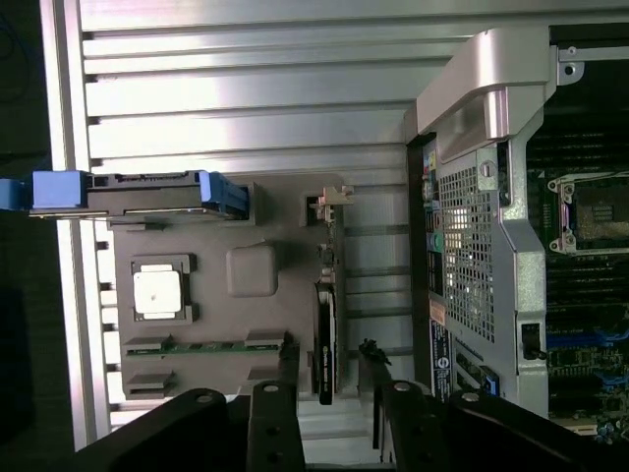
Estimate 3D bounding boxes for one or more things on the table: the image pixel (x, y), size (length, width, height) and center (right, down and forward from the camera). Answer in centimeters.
silver computer case: [475, 123]; [22.3, 4.6, 16.5]; [11.4, 0.3, 28.3] cm

